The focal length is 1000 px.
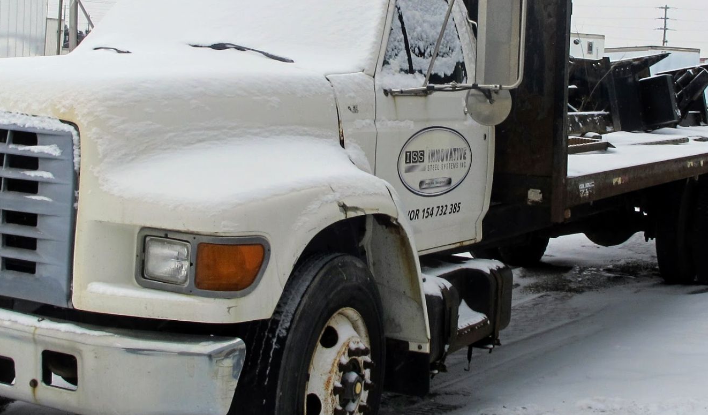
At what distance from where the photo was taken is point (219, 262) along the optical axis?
318 centimetres

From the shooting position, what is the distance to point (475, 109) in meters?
4.93

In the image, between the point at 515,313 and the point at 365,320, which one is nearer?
the point at 365,320

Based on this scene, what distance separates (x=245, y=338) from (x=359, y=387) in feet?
2.02

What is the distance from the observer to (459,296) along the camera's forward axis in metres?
4.92

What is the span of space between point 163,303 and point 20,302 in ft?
2.56

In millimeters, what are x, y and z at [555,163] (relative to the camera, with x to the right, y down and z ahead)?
(1099, -243, 5561)

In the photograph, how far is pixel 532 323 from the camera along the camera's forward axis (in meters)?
7.48

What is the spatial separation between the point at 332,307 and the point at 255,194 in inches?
23.9

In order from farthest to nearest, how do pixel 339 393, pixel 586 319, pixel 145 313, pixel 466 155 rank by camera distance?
pixel 586 319, pixel 466 155, pixel 339 393, pixel 145 313

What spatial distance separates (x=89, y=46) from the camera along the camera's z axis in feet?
16.0

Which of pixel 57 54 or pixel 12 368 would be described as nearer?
pixel 12 368

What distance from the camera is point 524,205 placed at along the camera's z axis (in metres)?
5.71

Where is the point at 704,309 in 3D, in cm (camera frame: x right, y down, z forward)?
(268, 78, 783)

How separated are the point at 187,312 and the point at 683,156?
17.7ft

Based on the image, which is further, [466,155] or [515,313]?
[515,313]

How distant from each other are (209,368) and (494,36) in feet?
7.14

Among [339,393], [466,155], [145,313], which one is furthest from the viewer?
[466,155]

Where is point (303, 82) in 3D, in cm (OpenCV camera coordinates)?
(-20, -50, 405)

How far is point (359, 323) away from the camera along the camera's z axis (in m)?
3.91

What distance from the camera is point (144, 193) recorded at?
10.5 feet

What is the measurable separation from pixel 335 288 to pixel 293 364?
1.14ft

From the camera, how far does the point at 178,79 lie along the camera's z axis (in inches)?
142
